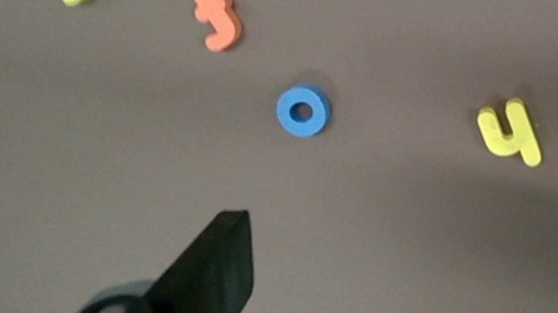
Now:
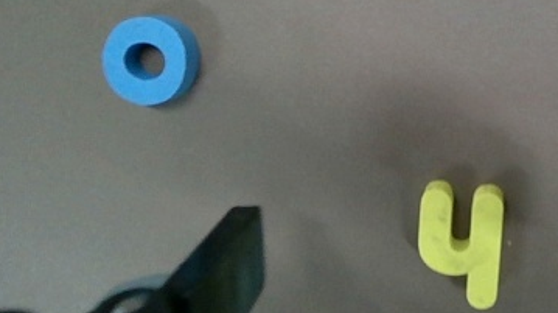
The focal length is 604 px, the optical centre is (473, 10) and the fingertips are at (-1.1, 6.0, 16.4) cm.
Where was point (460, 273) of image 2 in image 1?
[515, 151]
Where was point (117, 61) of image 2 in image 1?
[287, 118]
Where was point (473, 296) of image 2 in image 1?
[527, 160]
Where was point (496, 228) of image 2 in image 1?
[524, 119]
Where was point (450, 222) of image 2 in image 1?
[498, 127]
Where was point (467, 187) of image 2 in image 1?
[502, 105]
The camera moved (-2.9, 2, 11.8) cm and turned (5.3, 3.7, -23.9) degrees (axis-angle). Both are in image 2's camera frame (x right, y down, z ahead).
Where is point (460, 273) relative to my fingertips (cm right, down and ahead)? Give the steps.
In image 1: (515, 151)
Lens distortion: small
Without the rotation = (515, 151) rotated by (-5.3, -3.7, 23.9) degrees = (404, 207)
Parallax in y = 207 − 273 = -66 px
Pixels from centre = 207 − 10 = 197 px
Depth = (focal length × move down − pixels from centre × move ahead) / parallax = (604 × 2 − 197 × 11.8) / (-66) = (1208 − 2324.6) / (-66) = -1116.6 / (-66) = 16.9 cm
Right of the camera = (x − centre x) × depth / focal length = (460 − 473) × 16.9 / 604 = -0.4 cm
Down from the camera = (y − centre y) × depth / focal length = (273 − 10) × 16.9 / 604 = 7.4 cm
From the fingertips = (right, down, depth) − fingertips = (-0.4, 7.4, 16.9) − (-1.1, 6.0, 16.4) = (0.7, 1.4, 0.5) cm
Between the fingers? maybe
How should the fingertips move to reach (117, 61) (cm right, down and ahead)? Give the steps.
In image 1: (287, 118)
Lens distortion: small
Without the rotation = (287, 118) rotated by (-5.3, -3.7, 23.9) degrees = (200, 81)
Parallax in x = 200 − 117 = 83 px
Pixels from centre = 200 − 473 = -273 px
Depth = (focal length × move right − pixels from centre × move ahead) / parallax = (604 × (-2.9) − (-273) × 11.8) / 83 = (-1751.6 − (-3221.4)) / 83 = 1469.8 / 83 = 17.7 cm
Right of the camera ≈ -10.6 cm
Down from the camera ≈ 1.5 cm
From the fingertips = (right, down, depth) − fingertips = (-10.6, 1.5, 17.7) − (-1.1, 6.0, 16.4) = (-9.5, -4.5, 1.3) cm
Between the fingers? no
